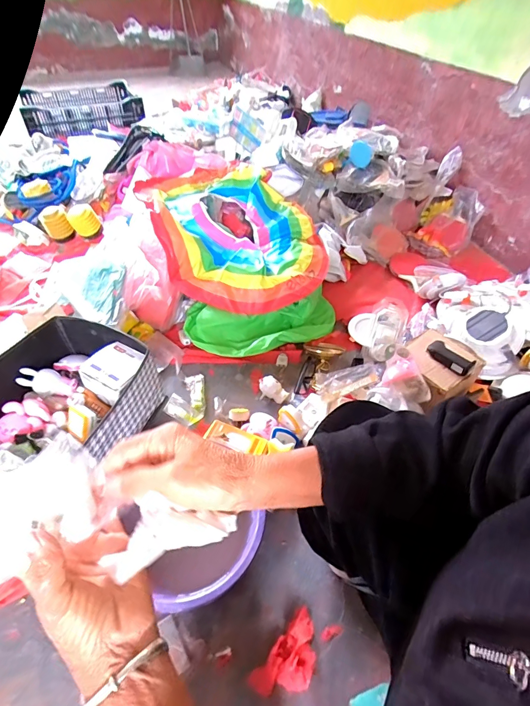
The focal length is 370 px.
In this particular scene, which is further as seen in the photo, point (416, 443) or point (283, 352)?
point (283, 352)

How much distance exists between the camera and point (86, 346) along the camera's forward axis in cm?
97.0

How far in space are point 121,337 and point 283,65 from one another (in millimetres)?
2109

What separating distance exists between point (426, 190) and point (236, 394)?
1.125 meters

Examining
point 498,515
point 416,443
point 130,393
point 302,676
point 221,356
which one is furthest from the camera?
point 221,356

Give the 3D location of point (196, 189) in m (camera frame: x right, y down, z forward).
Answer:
(-0.246, -0.584, 1.327)

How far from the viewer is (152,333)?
1.071 metres

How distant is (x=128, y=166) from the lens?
53.09 inches

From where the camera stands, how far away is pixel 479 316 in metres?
1.006

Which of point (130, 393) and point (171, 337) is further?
point (171, 337)

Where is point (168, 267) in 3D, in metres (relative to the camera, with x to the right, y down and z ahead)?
(-0.261, -0.234, 1.010)

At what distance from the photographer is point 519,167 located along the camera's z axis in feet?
4.420

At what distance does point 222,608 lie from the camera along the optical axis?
666 millimetres

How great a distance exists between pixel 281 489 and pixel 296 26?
239.5 centimetres

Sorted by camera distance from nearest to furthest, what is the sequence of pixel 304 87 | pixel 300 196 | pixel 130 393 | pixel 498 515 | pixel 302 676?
pixel 498 515 < pixel 302 676 < pixel 130 393 < pixel 300 196 < pixel 304 87

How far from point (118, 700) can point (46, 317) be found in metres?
0.984

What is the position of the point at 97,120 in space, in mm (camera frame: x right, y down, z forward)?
(-890, -1238, 1983)

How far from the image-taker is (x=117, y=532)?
311 millimetres

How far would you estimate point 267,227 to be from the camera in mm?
1239

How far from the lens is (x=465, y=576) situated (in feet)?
0.814

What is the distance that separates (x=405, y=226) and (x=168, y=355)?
3.375 feet

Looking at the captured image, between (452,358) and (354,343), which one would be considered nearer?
(452,358)

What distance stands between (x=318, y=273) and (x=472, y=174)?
85.3 centimetres
